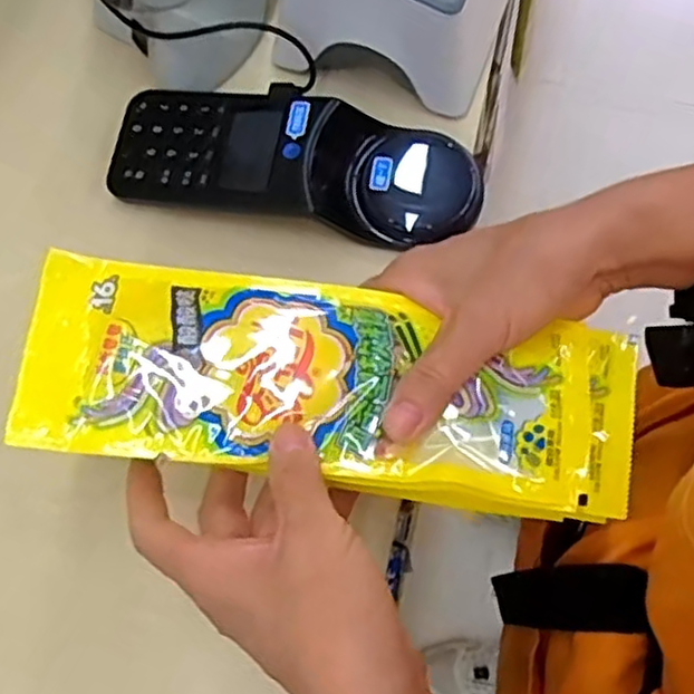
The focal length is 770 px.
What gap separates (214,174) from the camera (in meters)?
0.450

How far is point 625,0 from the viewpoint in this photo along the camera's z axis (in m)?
1.583

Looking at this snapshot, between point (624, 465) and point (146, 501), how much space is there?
0.207 metres

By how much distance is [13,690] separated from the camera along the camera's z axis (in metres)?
0.397

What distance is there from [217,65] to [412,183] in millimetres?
144

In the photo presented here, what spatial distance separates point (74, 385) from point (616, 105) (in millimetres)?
1468

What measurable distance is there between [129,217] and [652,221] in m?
0.303

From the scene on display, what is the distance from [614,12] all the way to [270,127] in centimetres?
138.7

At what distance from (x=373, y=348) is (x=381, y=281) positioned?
0.137ft

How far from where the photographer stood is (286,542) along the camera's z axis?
279 millimetres

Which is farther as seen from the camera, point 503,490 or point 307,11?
point 307,11

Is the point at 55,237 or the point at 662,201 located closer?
the point at 662,201

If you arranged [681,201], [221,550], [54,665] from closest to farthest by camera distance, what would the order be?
[221,550] < [681,201] < [54,665]

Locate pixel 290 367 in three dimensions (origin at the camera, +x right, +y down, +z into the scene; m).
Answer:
(-0.024, 0.009, 0.331)

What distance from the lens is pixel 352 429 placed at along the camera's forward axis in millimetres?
328

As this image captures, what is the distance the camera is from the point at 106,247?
0.467 m

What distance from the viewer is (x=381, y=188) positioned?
0.449m

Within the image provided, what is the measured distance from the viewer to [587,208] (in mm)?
322

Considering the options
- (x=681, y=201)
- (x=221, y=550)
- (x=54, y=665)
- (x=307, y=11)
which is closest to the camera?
(x=221, y=550)

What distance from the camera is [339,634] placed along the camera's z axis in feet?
0.836

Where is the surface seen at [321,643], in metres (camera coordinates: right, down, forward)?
(-0.008, 0.099, 0.256)

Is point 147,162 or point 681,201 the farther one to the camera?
point 147,162

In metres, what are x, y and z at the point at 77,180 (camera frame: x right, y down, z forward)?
(-0.166, -0.103, 0.478)
